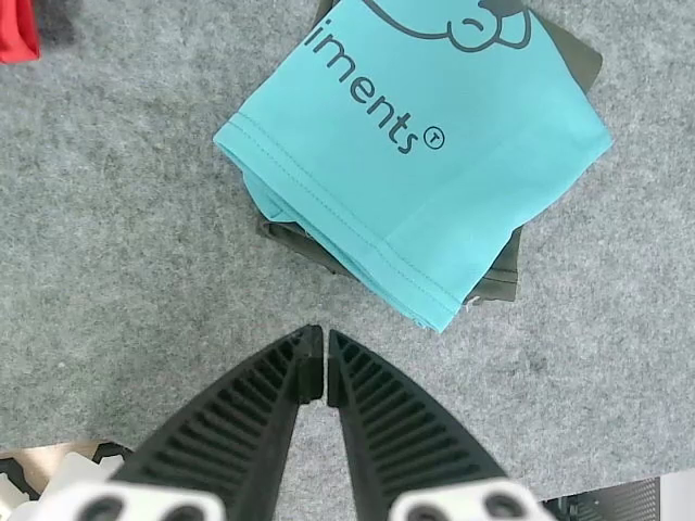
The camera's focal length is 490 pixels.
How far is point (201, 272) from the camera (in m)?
0.265
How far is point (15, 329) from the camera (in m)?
0.246
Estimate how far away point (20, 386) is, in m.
0.250
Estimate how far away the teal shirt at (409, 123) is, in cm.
23.8
